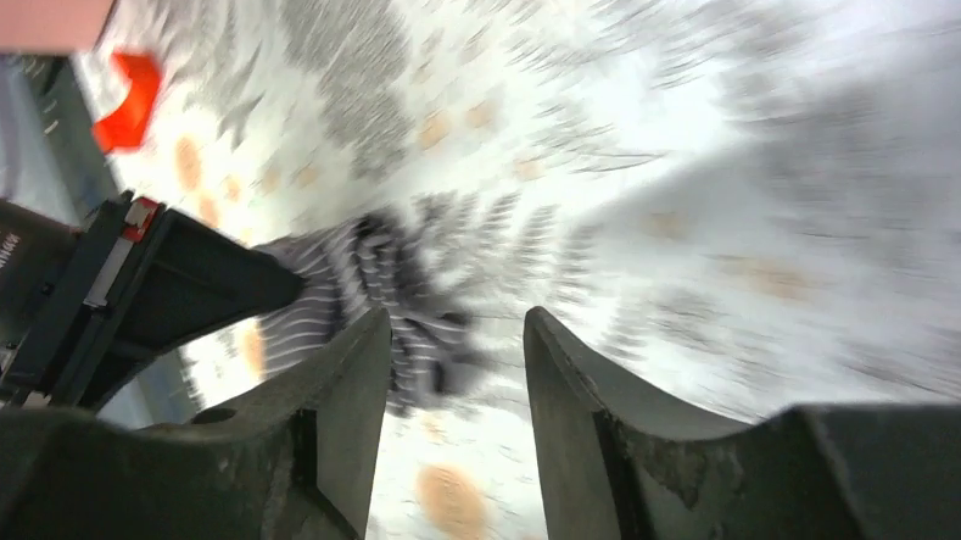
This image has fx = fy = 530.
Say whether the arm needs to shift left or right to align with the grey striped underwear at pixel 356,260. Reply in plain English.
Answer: With the gripper as reference, the grey striped underwear at pixel 356,260 sits to the left.
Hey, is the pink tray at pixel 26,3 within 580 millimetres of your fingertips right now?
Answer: Yes
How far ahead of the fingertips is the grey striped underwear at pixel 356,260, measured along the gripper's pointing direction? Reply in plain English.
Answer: Depth-wise, along the approach, the grey striped underwear at pixel 356,260 lies in front of the fingers by 94 millimetres.
